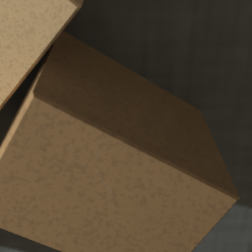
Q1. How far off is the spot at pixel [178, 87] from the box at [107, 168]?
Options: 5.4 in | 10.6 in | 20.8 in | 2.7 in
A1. 2.7 in

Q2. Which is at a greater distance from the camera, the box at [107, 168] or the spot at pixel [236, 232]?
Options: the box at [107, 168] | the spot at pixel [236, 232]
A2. the spot at pixel [236, 232]

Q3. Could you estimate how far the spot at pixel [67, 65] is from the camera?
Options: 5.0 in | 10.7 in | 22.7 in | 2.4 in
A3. 5.0 in

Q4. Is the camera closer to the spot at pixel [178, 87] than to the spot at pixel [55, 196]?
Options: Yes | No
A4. No

